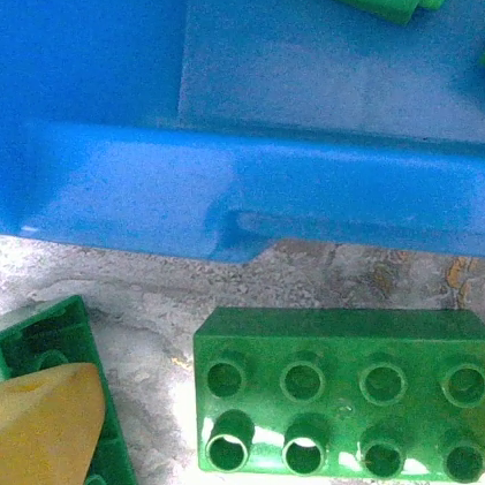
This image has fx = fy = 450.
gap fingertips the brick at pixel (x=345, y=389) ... 1 cm
